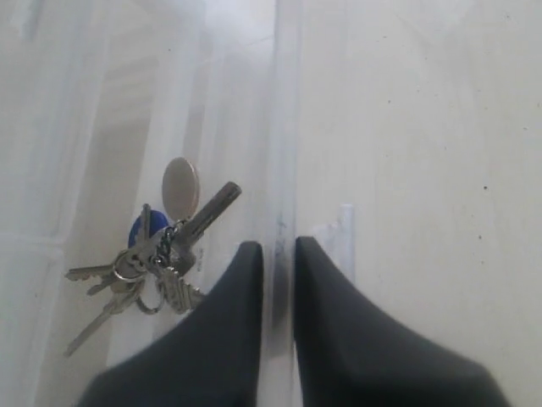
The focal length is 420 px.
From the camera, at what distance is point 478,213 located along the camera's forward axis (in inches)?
8.81

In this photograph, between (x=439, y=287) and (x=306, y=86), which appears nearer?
(x=439, y=287)

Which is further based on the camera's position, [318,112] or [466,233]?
[318,112]

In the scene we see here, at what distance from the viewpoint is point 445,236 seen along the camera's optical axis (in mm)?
230

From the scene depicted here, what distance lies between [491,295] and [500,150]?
0.253 feet

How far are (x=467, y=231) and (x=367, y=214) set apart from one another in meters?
0.06

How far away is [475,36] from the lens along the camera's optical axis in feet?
0.83

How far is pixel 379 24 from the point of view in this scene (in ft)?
0.96

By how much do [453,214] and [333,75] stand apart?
5.20 inches

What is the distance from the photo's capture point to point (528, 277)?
203mm

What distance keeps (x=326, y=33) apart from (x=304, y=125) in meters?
0.07

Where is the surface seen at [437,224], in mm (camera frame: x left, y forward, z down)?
(-94, 234, 22)

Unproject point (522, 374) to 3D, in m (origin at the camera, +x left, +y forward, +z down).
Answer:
(-0.116, 0.194, 0.087)

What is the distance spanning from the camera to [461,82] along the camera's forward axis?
0.25m

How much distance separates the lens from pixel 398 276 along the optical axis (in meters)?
0.24

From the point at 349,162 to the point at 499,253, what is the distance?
0.10 meters

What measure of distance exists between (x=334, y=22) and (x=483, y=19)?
105 mm

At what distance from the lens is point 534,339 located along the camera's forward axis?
0.20 m

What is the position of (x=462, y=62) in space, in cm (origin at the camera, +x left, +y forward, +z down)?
(-11.6, 25.3, -7.4)

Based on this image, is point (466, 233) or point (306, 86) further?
point (306, 86)

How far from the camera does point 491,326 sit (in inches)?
8.11
